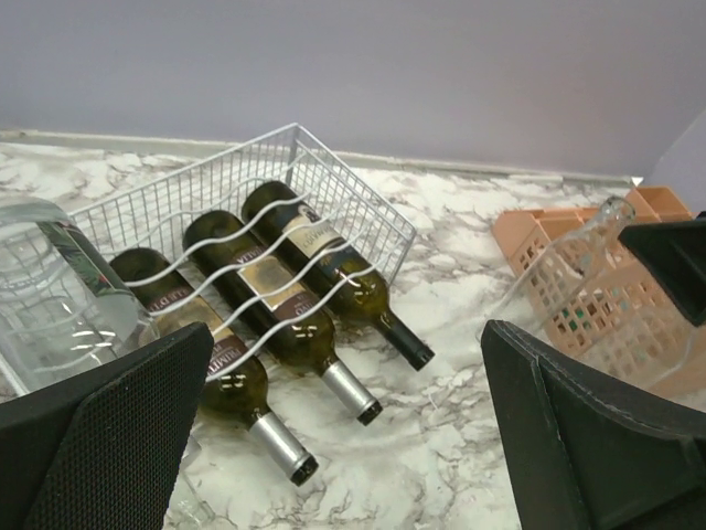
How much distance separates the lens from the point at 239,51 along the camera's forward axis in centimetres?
63.8

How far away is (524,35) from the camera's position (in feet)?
2.23

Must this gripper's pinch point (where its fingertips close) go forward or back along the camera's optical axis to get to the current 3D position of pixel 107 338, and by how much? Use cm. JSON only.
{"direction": "forward", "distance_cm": 18.4}

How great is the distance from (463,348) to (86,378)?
55.6 cm

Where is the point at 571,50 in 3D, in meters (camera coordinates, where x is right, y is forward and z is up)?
(0.332, 0.710, 0.325)

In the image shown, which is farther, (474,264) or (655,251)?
(474,264)

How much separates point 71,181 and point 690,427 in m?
0.72

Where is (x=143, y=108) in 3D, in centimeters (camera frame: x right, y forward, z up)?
(-29.5, 68.4, 22.0)

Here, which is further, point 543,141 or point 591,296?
point 543,141

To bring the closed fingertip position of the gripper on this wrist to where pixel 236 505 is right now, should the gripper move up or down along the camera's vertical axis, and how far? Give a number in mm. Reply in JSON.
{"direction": "down", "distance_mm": 204}

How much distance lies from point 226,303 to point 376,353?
0.19 meters

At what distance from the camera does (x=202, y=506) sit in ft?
1.43

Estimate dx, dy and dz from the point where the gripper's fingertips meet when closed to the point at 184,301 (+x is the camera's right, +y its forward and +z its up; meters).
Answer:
(-0.156, 0.305, -0.014)

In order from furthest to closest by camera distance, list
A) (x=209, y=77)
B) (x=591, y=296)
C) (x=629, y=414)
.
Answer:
(x=209, y=77)
(x=591, y=296)
(x=629, y=414)

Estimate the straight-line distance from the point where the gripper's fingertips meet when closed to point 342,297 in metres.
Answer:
0.40

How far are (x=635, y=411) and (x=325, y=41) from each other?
661 millimetres

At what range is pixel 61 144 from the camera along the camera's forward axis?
26.53 inches

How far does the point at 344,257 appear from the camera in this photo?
21.74 inches

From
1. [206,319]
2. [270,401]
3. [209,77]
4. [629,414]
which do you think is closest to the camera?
[629,414]

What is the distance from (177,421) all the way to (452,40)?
0.68 m

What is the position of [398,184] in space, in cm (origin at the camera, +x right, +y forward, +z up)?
(7.5, 78.2, 13.0)

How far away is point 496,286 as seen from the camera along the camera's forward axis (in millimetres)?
691

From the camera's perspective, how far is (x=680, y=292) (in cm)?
27.6

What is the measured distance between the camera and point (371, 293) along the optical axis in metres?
0.55

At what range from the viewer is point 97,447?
8.8 cm

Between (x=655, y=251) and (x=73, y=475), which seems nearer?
(x=73, y=475)

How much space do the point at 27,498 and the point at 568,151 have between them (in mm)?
966
